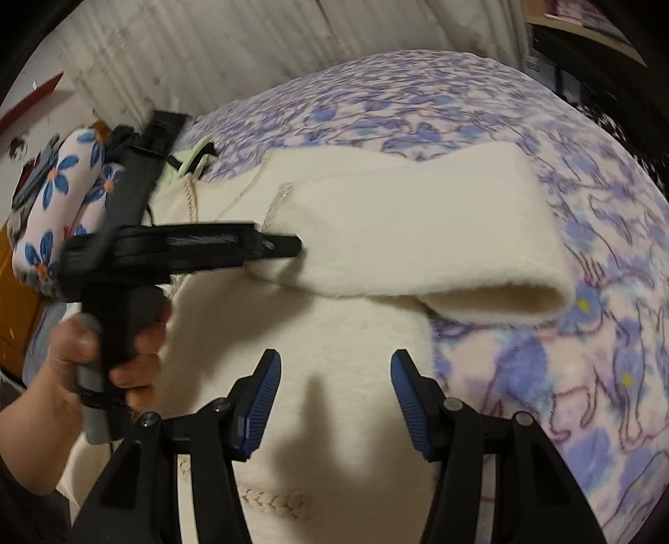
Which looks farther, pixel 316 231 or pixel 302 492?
pixel 316 231

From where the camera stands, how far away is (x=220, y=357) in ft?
0.60

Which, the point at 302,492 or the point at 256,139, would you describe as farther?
the point at 256,139

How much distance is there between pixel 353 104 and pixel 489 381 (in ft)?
1.71

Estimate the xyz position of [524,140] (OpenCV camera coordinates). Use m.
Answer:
(0.260, -0.203, 0.237)

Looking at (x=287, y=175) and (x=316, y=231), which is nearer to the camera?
(x=316, y=231)

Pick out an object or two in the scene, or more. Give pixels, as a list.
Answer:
- bedspread [586, 334]

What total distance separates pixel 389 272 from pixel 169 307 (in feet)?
0.48

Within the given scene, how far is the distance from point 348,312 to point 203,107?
1.55 m

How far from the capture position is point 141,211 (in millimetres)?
105

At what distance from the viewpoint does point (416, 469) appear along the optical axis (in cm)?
10.3

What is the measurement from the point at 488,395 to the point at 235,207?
342mm

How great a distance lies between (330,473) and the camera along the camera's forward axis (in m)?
0.11

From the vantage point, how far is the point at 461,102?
33.2cm

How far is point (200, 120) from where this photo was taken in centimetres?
103.3

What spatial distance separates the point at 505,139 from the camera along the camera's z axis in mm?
249

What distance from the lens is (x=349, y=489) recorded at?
0.10 m

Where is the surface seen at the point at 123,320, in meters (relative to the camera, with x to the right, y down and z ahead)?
(-0.125, 0.019, 0.112)
